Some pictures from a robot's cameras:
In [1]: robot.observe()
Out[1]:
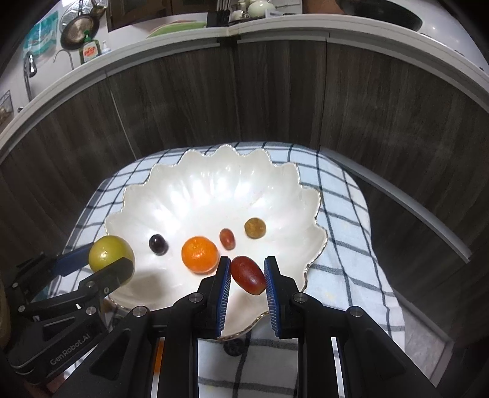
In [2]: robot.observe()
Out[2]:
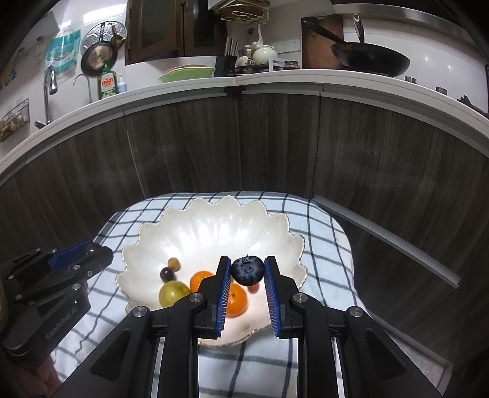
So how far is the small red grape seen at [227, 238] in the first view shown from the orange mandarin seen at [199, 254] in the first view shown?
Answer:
approx. 4.5 cm
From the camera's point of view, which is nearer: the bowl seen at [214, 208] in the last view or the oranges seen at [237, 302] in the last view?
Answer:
the oranges
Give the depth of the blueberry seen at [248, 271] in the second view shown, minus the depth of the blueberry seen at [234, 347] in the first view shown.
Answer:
-4.1 cm
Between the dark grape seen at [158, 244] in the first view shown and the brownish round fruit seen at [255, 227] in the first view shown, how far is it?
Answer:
approx. 13.2 cm
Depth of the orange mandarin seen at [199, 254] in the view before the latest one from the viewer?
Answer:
approx. 20.4 cm
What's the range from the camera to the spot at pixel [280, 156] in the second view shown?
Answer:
approx. 63.4 cm
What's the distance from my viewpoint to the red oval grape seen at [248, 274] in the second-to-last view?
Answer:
approx. 10.9 cm
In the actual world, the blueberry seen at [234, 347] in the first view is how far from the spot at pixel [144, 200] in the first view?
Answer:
approx. 24.5 cm
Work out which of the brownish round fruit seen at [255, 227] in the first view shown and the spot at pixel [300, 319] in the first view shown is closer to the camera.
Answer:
the spot at pixel [300, 319] in the first view shown
